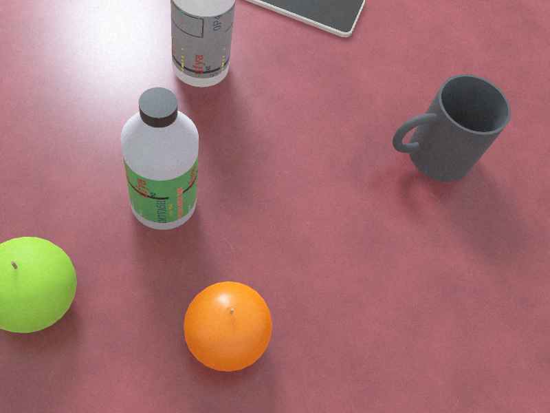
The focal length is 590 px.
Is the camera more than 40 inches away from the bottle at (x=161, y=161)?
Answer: Nope
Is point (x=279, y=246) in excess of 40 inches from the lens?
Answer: Nope
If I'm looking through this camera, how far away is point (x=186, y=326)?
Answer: 19.5 inches
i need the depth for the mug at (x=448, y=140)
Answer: 23.7 inches
